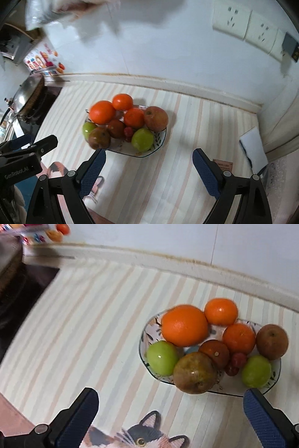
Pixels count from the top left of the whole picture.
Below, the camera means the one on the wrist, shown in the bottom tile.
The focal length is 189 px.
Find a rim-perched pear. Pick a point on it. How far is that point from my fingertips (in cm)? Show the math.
Where the fingertips would meet: pixel (169, 384), depth: about 13.1 cm
Rim-perched pear: pixel (195, 373), depth: about 26.2 cm
Ahead = object depth - fingertip depth = 26.2 - 13.1 = 13.1 cm
Right of the fingertips: about 3.6 cm
Down from the fingertips: about 1.9 cm
Total distance = sqrt(ahead^2 + right^2 + down^2) = sqrt(13.1^2 + 3.6^2 + 1.9^2) = 13.7 cm
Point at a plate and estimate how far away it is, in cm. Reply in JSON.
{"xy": [275, 380], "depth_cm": 30.8}
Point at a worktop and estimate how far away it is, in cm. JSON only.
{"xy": [95, 323], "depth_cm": 40.4}
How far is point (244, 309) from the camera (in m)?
0.416
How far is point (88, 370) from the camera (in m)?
0.353
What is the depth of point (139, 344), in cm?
37.8
